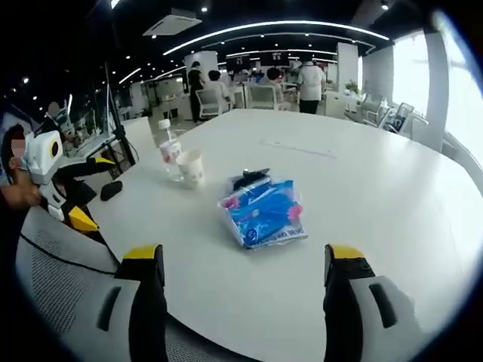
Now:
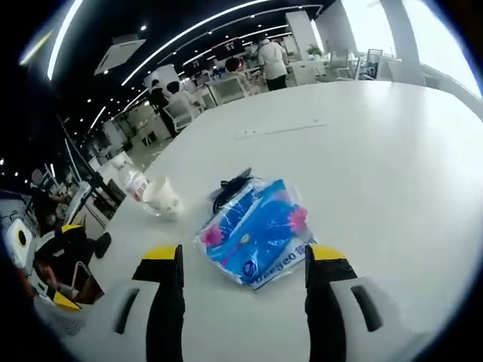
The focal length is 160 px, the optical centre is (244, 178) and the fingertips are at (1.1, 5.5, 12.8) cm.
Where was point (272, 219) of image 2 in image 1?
[276, 206]
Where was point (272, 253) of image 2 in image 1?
[270, 229]
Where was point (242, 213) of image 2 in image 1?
[257, 194]
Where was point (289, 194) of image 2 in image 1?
[294, 193]
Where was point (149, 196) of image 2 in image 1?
[182, 161]
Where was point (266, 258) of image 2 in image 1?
[265, 231]
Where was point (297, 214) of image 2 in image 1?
[295, 209]
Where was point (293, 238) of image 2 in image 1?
[287, 224]
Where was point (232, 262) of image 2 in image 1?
[241, 225]
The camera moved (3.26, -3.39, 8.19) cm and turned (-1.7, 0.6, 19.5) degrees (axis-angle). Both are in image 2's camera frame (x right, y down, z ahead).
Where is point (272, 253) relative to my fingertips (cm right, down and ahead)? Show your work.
In image 1: (270, 229)
Lens distortion: too large to triangulate
Depth by eye ≈ 17.9 cm
Right of the camera ≈ 3.4 cm
Down from the camera ≈ 9.3 cm
From the fingertips = (right, down, depth) - fingertips = (3.4, 9.3, 17.9) - (1.1, 5.5, 12.8) = (2.3, 3.8, 5.1) cm
Between the fingers? no
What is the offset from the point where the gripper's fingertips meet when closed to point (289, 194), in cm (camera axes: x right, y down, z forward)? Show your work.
In image 1: (294, 193)
Lens distortion: small
Without the rotation = (294, 193) rotated by (1.7, -0.6, -19.5) degrees = (293, 171)
Shift in y = 171 - 194 = -23 px
Pixels from centre = 171 - 178 = -7 px
Depth = (focal length * move down - pixels from centre * move ahead) / shift = (160 * (-3.39) - (-7) * 8.19) / (-23) = (-542.4 - (-57.33)) / (-23) = -485.07 / (-23) = 21.1 cm
Right of the camera ≈ 6.2 cm
Down from the camera ≈ 2.2 cm
From the fingertips = (right, down, depth) - fingertips = (6.2, 2.2, 21.1) - (1.1, 5.5, 12.8) = (5.1, -3.3, 8.3) cm
Between the fingers? no
